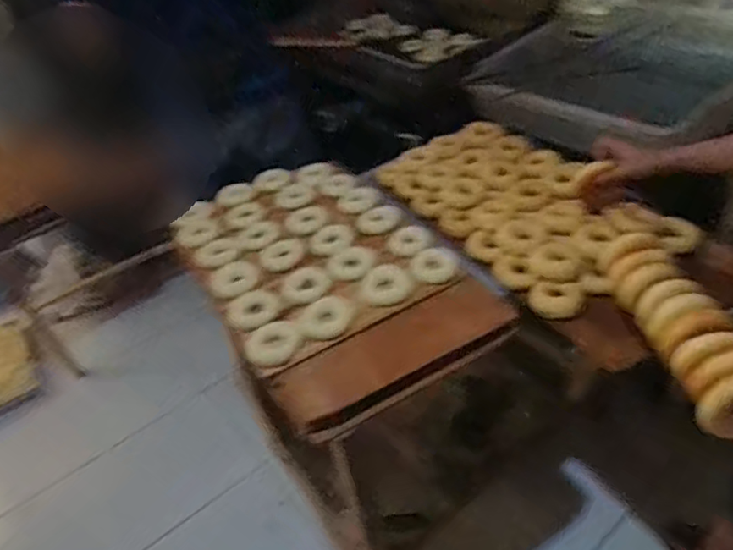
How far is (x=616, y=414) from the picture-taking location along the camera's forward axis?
4.373ft

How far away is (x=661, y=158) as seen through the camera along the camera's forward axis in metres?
1.218

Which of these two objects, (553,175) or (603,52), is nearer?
(553,175)

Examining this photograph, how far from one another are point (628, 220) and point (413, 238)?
0.404 m

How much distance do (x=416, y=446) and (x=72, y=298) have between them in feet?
4.643

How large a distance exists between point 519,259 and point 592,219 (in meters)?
0.177

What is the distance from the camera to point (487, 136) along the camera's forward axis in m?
1.381

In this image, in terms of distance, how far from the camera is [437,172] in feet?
4.430

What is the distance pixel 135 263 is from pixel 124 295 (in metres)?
0.131

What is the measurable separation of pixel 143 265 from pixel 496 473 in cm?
150.9

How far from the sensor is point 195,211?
4.367 feet

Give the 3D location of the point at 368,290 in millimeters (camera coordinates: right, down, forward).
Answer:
(4, 28, 1005)

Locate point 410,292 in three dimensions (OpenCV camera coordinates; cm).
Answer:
(8.0, 3.1, 100.7)

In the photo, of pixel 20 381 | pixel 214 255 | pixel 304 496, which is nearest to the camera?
pixel 214 255

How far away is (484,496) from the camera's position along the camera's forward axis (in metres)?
1.338

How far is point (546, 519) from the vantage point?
133.0 centimetres

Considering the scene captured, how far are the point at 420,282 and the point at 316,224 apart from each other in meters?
0.293

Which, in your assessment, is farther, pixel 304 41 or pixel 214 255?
pixel 304 41

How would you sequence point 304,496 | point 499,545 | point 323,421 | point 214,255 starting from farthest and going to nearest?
point 304,496
point 499,545
point 214,255
point 323,421

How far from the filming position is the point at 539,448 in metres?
1.379

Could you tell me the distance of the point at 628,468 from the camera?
1.305m

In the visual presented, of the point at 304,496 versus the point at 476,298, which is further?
the point at 304,496

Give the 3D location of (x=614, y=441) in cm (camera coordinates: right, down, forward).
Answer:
(59.5, 39.8, 133.0)
